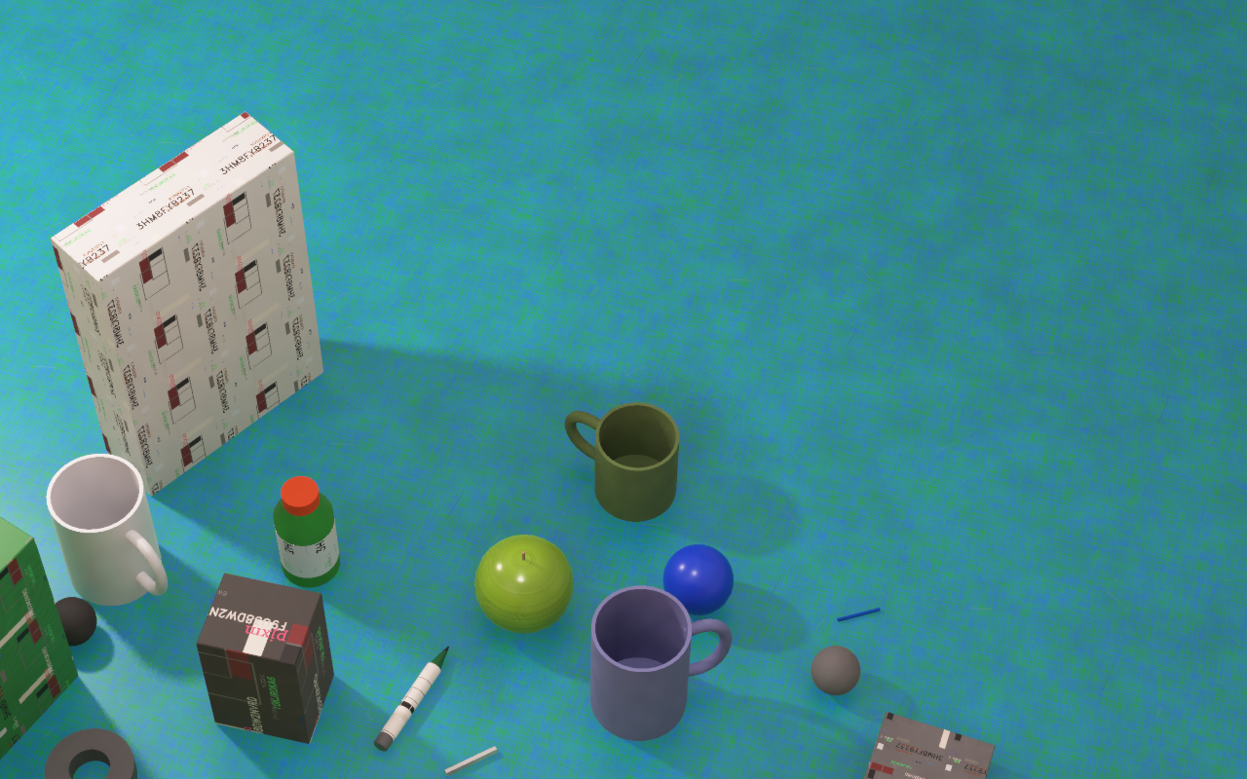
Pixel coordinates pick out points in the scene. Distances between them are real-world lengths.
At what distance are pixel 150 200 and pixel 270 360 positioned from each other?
0.23 metres

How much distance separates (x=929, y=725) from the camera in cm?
191.7

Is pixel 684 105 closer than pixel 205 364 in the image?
No

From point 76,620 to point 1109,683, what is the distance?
0.84 m

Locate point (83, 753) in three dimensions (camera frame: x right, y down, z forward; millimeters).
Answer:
(-423, 285, 1903)

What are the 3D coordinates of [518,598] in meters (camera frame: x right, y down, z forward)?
(-0.084, 0.167, 1.940)

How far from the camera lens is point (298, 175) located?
7.515 feet

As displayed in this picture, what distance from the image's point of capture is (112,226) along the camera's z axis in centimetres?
187.0

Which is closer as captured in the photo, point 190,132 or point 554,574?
point 554,574

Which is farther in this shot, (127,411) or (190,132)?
(190,132)

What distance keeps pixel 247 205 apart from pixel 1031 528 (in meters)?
0.71

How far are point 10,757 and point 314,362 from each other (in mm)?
434

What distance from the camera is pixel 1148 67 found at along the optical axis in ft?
7.86

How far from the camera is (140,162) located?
7.537 ft

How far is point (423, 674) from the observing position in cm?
195.5

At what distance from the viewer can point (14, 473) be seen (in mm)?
2081

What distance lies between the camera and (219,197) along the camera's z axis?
1.89 m
